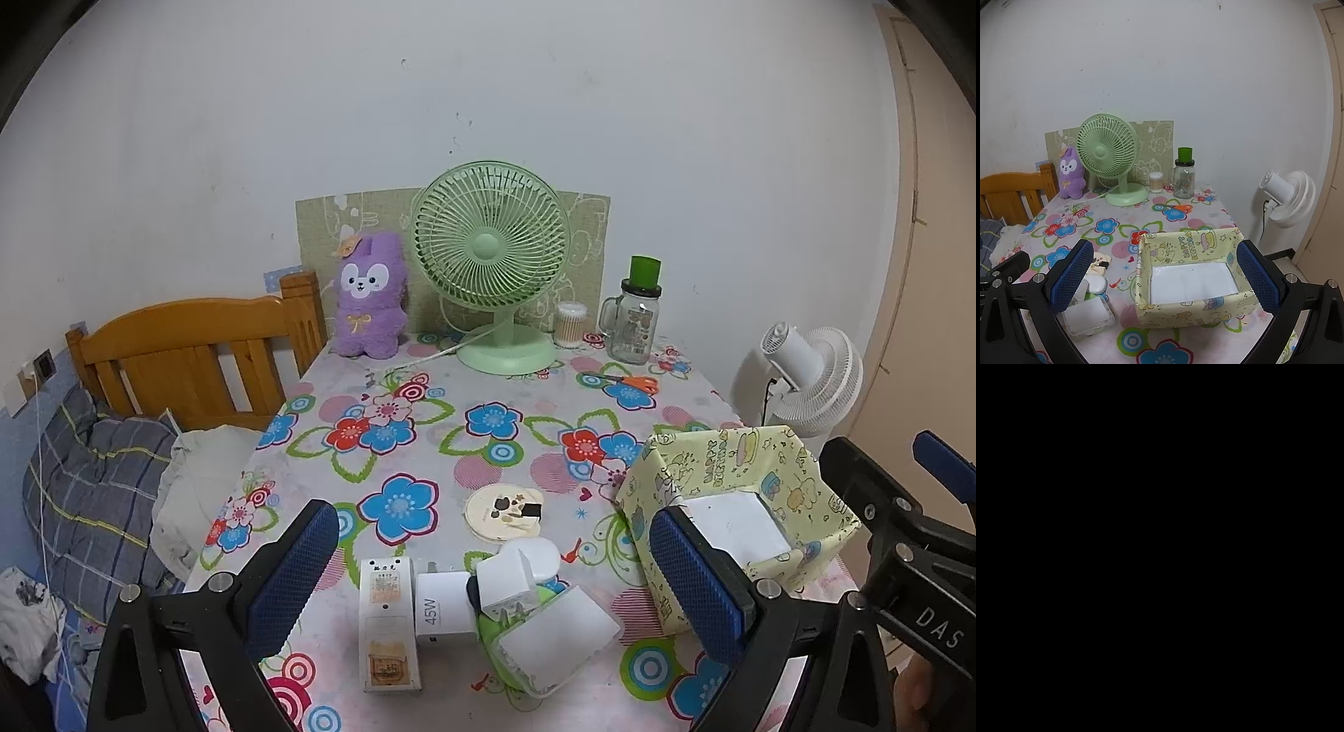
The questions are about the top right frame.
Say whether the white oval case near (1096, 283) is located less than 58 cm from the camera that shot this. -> yes
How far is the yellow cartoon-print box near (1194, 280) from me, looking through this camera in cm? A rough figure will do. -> 30 cm
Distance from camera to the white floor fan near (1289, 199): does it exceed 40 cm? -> yes
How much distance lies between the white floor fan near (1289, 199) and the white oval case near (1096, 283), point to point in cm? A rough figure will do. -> 79 cm
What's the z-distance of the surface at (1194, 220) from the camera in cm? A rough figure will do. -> 52 cm
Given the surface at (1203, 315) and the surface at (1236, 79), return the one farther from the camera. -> the surface at (1236, 79)
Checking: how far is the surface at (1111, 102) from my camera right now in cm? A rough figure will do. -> 64 cm
